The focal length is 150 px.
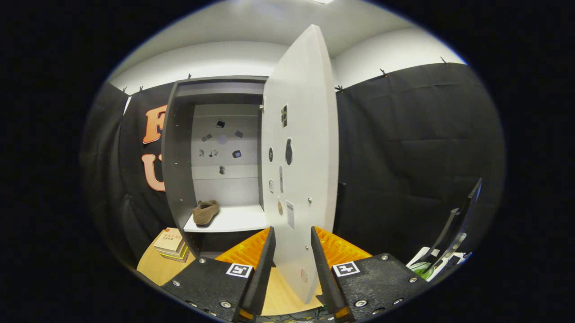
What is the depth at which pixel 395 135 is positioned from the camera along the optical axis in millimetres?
691

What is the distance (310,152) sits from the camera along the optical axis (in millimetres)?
174

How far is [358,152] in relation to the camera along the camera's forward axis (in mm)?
957

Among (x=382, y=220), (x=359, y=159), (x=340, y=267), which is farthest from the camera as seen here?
(x=359, y=159)

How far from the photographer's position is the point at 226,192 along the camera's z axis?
0.688m

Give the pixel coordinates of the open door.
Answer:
[300, 148]

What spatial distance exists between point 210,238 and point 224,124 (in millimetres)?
685

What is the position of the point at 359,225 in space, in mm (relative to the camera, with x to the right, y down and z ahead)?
(484, 474, 895)

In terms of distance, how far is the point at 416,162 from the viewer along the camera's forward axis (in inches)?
22.82

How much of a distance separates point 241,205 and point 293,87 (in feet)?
2.160

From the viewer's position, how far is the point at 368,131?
0.874m

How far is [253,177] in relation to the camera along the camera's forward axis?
2.434ft

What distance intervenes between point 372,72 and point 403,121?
0.583 meters

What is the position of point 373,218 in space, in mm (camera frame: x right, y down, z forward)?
(536, 384, 800)

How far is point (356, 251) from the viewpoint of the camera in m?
0.085

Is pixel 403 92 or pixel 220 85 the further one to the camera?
pixel 403 92

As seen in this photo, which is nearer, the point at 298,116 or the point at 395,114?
the point at 298,116

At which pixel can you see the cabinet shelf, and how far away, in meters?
(233, 220), 0.517 meters

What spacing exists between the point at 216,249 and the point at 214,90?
0.753m
